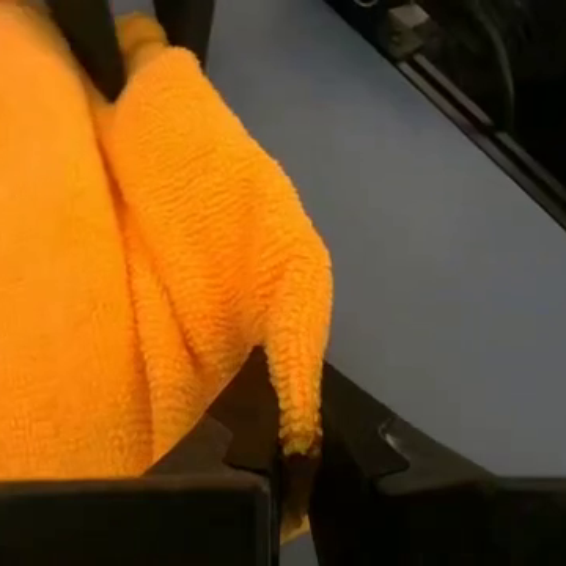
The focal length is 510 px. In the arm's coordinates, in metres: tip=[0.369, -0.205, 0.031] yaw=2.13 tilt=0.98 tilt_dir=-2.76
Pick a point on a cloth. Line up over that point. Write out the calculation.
Cloth: pixel (25, 252)
Spot straight below the gripper: (286, 376)
Error right in the image ~ -0.061 m
Error up in the image ~ 0.032 m
Image right, in the arm's axes = (cos(yaw), sin(yaw)) = (cos(2.13), sin(2.13)) = (-0.531, 0.848)
Image up, in the arm's axes = (-sin(yaw), cos(yaw)) = (-0.848, -0.531)
Move = error right * image right + error up * image up = -0.061 * (-0.531, 0.848) + 0.032 * (-0.848, -0.531) = (0.005, -0.069) m
Goal = tip + move = (0.369, -0.205) + (0.005, -0.069) = (0.374, -0.274) m
Length of the move = sqrt(0.005**2 + (-0.069)**2) = 0.069 m
Lined up before moving (within 0.02 m)? 0.069 >= 0.02, so no
